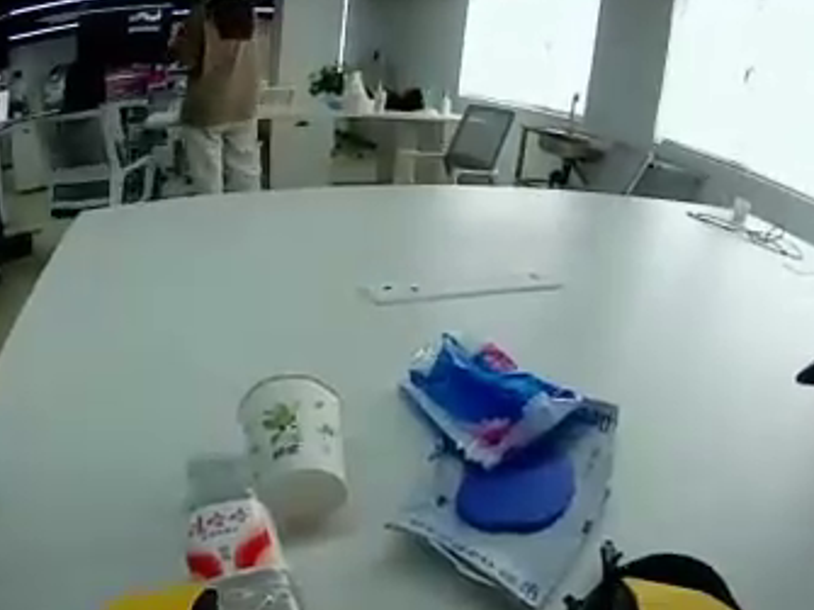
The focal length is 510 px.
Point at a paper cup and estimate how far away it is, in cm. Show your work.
Pixel: (290, 414)
Opposite edges: (286, 375), (298, 522)
Size in the image = √((298 - 286)² + (522 - 375)²) = 147 px
Real size ≈ 9.7 cm
Distance = focal length × real size / size in the image = 510 × 9.7 / 147 = 33.7 cm
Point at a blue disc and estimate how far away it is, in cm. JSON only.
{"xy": [523, 494], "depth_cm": 33.9}
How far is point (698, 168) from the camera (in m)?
2.414
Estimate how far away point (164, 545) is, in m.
0.279
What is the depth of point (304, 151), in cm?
304.0
